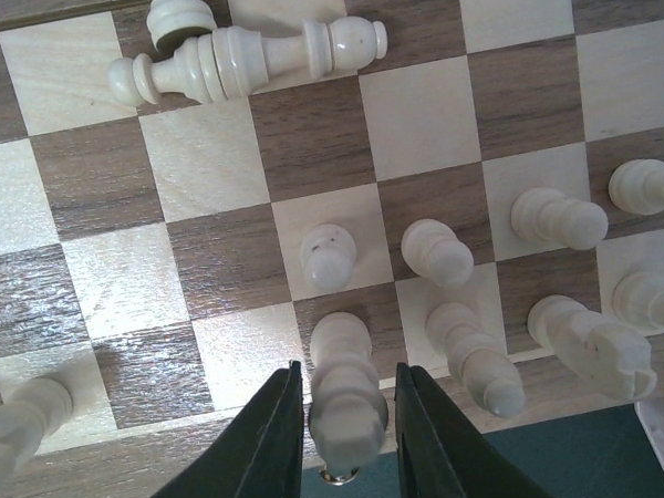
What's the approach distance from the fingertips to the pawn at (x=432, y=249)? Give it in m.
0.020
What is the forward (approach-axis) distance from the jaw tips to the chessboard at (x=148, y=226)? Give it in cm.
3.9
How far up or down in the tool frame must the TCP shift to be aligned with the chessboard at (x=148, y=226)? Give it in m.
up: 0.021
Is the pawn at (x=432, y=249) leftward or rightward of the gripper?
right
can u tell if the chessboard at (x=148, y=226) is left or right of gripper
left
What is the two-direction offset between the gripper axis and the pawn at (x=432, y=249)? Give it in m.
right: 0.019; up: 0.025
